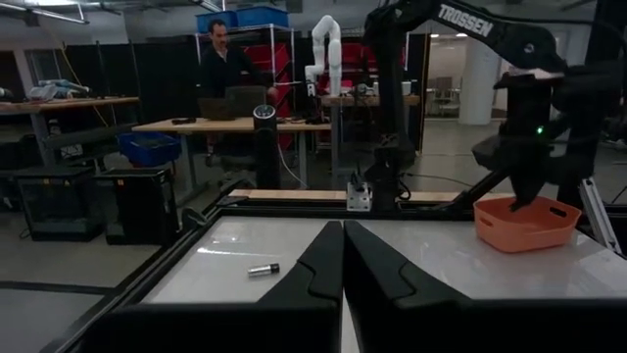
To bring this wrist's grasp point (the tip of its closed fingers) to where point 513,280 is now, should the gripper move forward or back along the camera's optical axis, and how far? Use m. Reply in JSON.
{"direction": "forward", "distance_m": 0.352}

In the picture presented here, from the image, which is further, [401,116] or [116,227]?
[116,227]

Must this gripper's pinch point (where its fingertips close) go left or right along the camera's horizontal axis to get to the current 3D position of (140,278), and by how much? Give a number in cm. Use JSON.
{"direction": "left", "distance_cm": 27.3}

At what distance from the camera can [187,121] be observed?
3.397m

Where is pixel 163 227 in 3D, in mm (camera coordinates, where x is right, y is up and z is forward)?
(-1175, -373, 2429)

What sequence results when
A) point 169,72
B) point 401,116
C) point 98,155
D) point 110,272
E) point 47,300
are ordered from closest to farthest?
point 401,116
point 47,300
point 110,272
point 98,155
point 169,72

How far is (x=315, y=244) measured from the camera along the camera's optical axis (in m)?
0.085

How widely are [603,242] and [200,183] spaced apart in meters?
3.610

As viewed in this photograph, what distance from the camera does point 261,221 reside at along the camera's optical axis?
690 millimetres

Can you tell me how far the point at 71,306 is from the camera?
5.714 feet

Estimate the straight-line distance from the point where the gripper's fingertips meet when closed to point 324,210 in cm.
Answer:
59.8

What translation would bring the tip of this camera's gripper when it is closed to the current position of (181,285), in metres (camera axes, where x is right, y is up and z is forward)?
(-0.212, -0.141, 0.365)

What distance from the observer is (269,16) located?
3.532 m

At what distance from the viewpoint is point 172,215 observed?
8.253 ft

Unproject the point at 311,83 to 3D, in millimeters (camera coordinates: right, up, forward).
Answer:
(-42, 855, 2836)

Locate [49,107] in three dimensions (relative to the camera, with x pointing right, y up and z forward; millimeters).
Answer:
(-2481, 671, 2919)

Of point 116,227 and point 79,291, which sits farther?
point 116,227

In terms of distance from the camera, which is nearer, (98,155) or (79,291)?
(79,291)

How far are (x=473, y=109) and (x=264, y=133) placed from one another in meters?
4.192

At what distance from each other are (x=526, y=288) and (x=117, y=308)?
0.560 m

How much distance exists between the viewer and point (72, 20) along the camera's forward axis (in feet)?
14.604

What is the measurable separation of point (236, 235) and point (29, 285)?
2.135 metres

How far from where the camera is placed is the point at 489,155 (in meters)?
0.498

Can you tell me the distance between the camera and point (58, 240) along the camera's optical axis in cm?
250.3

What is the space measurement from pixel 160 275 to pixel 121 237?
2.348 meters

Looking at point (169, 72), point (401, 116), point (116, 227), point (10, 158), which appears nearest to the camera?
point (401, 116)

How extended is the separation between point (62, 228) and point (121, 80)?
2.765 meters
